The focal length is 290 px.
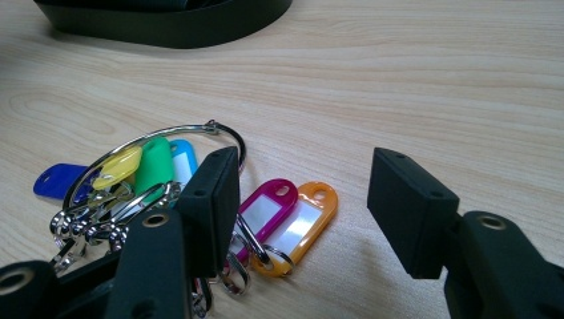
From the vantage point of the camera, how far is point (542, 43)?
179 millimetres

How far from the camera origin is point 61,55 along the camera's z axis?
0.265 m

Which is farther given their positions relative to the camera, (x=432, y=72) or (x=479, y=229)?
(x=432, y=72)

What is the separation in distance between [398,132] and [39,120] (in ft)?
0.792

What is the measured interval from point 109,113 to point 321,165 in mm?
152

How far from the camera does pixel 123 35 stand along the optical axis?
257 millimetres

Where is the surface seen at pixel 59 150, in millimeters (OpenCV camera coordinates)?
(-140, -6, 181)

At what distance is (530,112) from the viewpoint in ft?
0.480

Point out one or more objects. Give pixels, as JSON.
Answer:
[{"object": "big wire ring", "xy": [181, 130]}]

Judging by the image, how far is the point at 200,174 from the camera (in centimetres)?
8.2

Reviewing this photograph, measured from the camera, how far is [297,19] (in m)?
0.242

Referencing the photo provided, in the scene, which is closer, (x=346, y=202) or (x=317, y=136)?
(x=346, y=202)

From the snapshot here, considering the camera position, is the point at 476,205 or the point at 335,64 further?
the point at 335,64

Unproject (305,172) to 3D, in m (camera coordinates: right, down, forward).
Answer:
(0.012, 0.006, 0.143)

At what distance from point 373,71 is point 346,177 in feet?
0.281

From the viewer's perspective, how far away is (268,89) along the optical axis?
188 millimetres

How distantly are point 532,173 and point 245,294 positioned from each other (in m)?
0.132

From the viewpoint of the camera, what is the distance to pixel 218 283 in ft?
0.371
